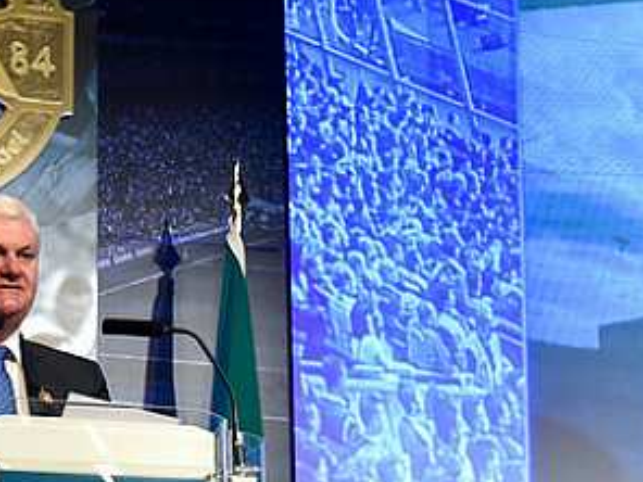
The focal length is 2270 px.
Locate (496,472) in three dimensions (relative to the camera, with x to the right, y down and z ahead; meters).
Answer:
(0.40, 0.53, 5.19)

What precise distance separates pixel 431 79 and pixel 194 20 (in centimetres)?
57

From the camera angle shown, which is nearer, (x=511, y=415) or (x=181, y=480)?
(x=181, y=480)

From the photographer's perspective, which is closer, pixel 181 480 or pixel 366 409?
pixel 181 480

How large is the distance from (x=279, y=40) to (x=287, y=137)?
256 mm

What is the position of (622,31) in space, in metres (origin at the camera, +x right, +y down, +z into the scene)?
(0.74, -0.51, 5.54)

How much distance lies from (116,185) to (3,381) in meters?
1.61

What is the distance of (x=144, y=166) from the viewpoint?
17.1 feet

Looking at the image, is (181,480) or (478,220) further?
(478,220)

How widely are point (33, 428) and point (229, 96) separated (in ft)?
9.63

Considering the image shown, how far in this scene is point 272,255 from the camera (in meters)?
5.20

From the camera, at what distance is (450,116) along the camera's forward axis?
5.35 meters

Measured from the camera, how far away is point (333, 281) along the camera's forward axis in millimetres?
5181

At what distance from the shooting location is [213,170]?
17.2ft

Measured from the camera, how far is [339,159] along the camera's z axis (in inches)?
207

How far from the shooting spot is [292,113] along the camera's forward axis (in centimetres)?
527

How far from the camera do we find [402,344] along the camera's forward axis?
17.0ft

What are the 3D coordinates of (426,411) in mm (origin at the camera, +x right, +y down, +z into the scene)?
(239, 387, 5169)

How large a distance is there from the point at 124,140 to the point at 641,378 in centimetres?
133

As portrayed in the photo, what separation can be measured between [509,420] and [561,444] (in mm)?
141

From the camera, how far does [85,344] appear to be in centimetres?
504
